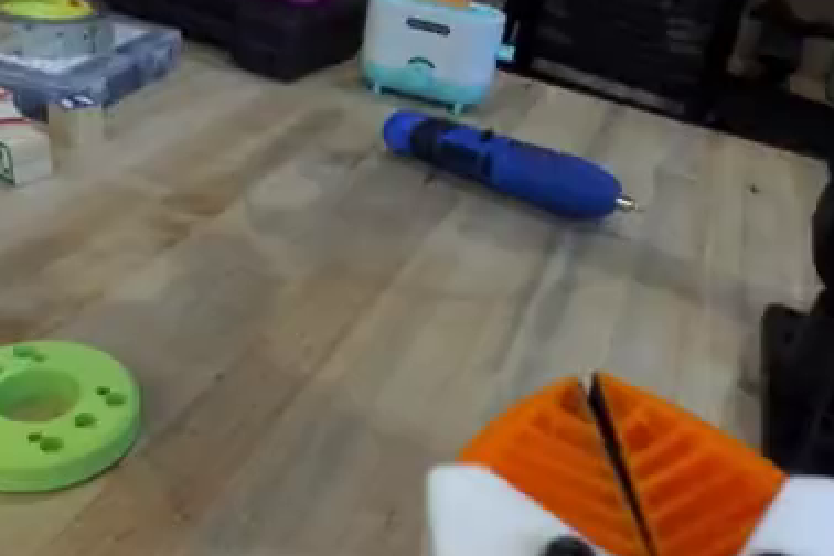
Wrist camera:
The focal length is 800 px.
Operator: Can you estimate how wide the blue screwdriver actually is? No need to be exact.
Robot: 4 cm.
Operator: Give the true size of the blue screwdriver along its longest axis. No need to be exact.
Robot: 21 cm.
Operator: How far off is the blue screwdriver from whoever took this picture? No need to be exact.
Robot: 65 cm.
